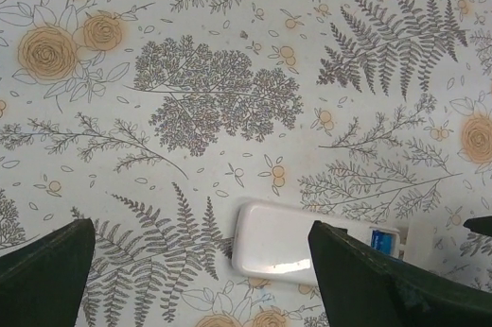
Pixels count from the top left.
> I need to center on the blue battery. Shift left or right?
Right
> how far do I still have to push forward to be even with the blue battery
70 millimeters
